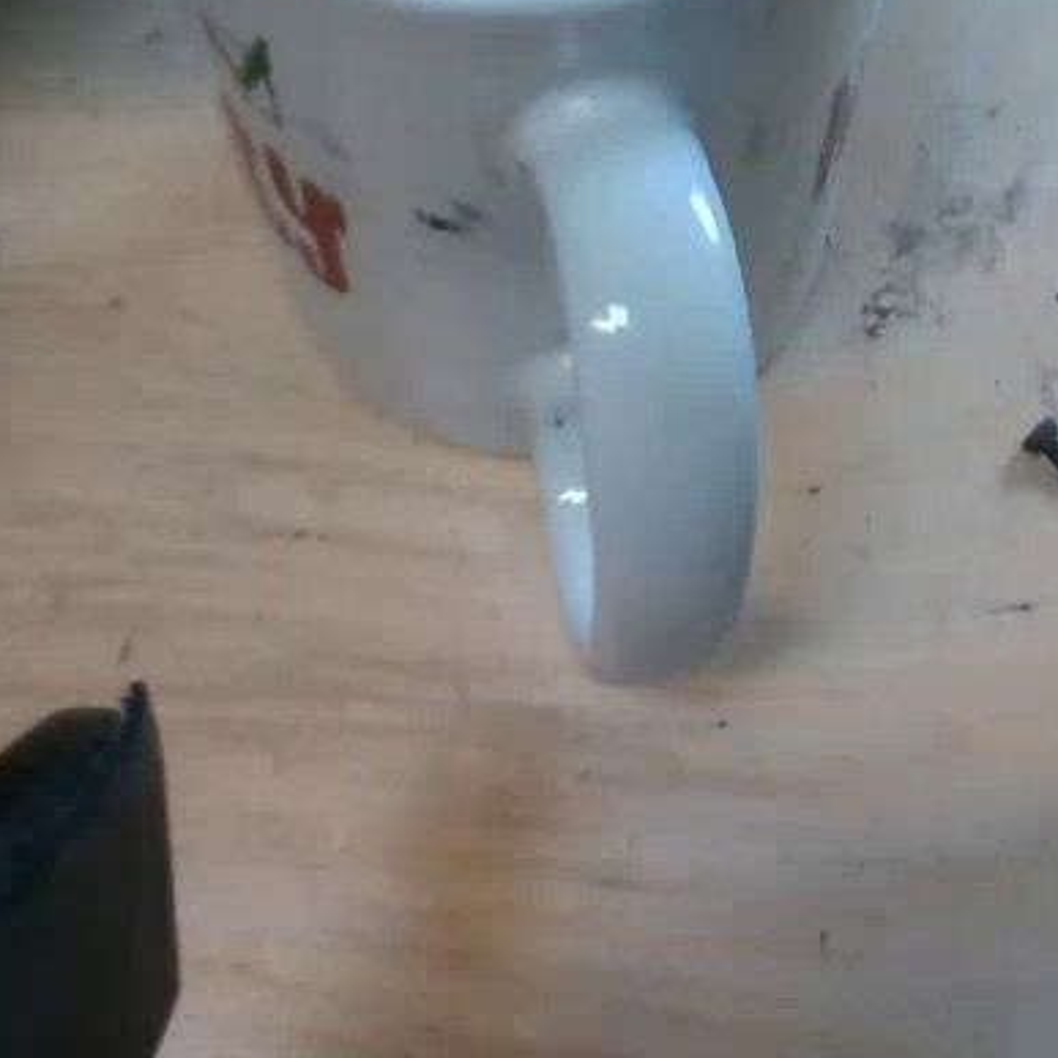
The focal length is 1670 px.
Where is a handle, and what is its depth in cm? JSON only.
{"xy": [643, 389], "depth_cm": 15.3}
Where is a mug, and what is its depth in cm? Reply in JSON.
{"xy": [411, 184], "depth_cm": 17.6}
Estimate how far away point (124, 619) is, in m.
0.22
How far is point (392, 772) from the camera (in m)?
0.21
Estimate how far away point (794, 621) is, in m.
0.22
